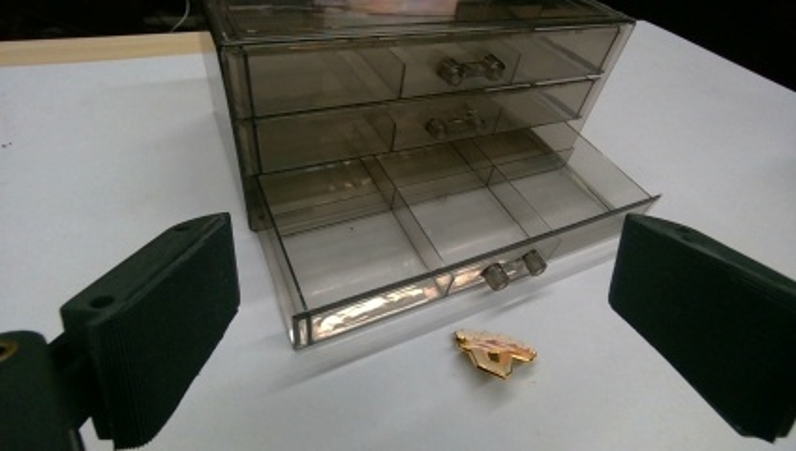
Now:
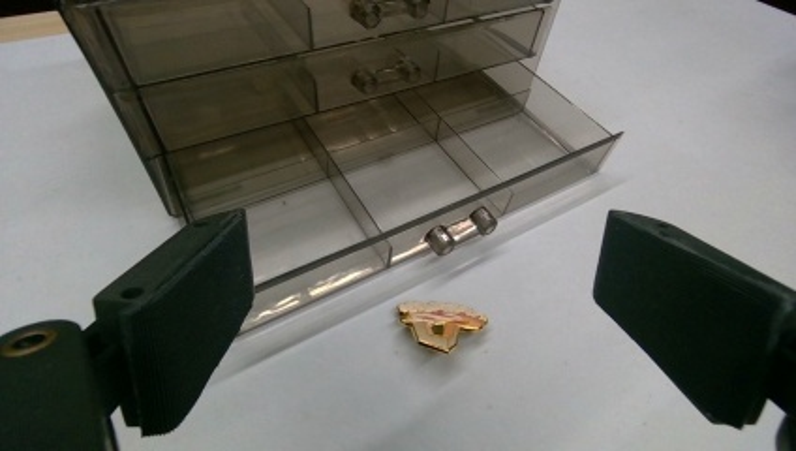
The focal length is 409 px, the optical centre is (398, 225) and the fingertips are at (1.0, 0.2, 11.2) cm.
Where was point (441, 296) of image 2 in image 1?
[494, 327]
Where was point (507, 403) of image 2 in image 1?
[554, 431]
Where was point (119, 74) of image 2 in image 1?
[245, 106]
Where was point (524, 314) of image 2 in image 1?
[569, 352]
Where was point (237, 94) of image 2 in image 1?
[331, 130]
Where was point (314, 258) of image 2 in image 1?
[379, 281]
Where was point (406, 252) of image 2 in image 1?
[464, 284]
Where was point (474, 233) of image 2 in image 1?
[524, 273]
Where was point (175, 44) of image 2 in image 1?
[293, 85]
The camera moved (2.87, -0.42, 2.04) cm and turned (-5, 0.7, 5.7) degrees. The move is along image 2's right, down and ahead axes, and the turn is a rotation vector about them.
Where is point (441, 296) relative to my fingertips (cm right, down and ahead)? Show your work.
Match in image 1: (494, 327)
Lens distortion: small
Without the rotation = (494, 327) rotated by (5, -0.7, -5.7) degrees = (495, 280)
Disparity in x = 495 − 441 = 54 px
Pixels from centre = 495 − 398 = 97 px
Depth = (focal length × move right − pixels from centre × move ahead) ÷ disparity = (409 × 2.87 − 97 × 2.04) ÷ 54 = (1173.83 − 197.88) ÷ 54 = 975.95 ÷ 54 = 18.1 cm
Right of the camera = (x − centre x) × depth ÷ focal length = (441 − 398) × 18.1 ÷ 409 = 1.9 cm
Down from the camera = (y − centre y) × depth ÷ focal length = (296 − 225) × 18.1 ÷ 409 = 3.1 cm
From the fingertips = (right, down, depth) − fingertips = (1.9, 3.1, 18.1) − (1.0, 0.2, 11.2) = (0.9, 2.9, 6.9) cm
If I closed now, would that point be between the fingertips? no
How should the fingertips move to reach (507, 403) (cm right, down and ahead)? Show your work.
Match in image 1: (554, 431)
Lens distortion: small
Without the rotation = (554, 431) rotated by (5, -0.7, -5.7) degrees = (560, 372)
Disparity in x = 560 − 507 = 53 px
Pixels from centre = 560 − 398 = 162 px
Depth = (focal length × move right − pixels from centre × move ahead) ÷ disparity = (409 × 2.87 − 162 × 2.04) ÷ 53 = (1173.83 − 330.48) ÷ 53 = 843.35 ÷ 53 = 15.9 cm
Right of the camera = (x − centre x) × depth ÷ focal length = (507 − 398) × 15.9 ÷ 409 = 4.2 cm
Down from the camera = (y − centre y) × depth ÷ focal length = (403 − 225) × 15.9 ÷ 409 = 6.9 cm
From the fingertips = (right, down, depth) − fingertips = (4.2, 6.9, 15.9) − (1.0, 0.2, 11.2) = (3.2, 6.7, 4.7) cm
If I closed now, would that point be between the fingertips? no
